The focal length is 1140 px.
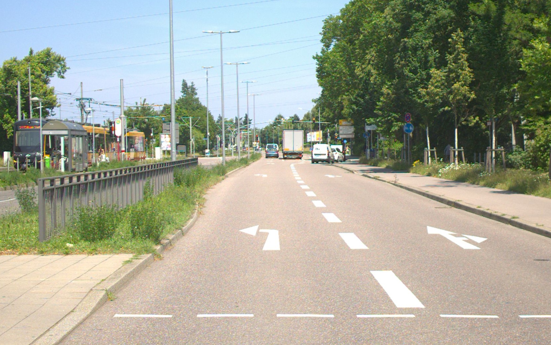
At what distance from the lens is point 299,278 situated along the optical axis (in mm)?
12777

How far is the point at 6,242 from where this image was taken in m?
15.1

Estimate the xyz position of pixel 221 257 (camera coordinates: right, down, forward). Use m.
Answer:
(-0.73, 1.13, 15.31)

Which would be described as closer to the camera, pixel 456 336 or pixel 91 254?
pixel 456 336

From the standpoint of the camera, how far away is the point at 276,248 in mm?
16693

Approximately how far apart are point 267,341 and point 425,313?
2.04m

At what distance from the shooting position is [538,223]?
67.8 feet

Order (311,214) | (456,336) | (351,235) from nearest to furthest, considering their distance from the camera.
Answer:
1. (456,336)
2. (351,235)
3. (311,214)

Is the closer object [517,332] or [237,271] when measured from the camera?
[517,332]

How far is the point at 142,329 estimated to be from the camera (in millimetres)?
9342

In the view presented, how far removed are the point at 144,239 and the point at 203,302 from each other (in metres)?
4.84

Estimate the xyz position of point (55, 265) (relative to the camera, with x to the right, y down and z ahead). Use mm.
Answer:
(-2570, 1076, 13315)

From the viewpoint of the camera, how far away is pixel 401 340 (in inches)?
347

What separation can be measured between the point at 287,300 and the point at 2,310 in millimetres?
2701

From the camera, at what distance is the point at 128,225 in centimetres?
1867

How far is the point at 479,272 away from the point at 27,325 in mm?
6205

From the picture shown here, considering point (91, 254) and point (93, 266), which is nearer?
point (93, 266)

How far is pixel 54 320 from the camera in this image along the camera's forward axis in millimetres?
9506

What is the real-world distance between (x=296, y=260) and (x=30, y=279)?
13.3 ft

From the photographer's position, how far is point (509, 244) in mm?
17448

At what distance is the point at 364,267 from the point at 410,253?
2072 millimetres

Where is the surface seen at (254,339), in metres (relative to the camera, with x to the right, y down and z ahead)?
(-0.16, 1.28, 8.79)

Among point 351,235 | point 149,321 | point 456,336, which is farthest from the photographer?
point 351,235
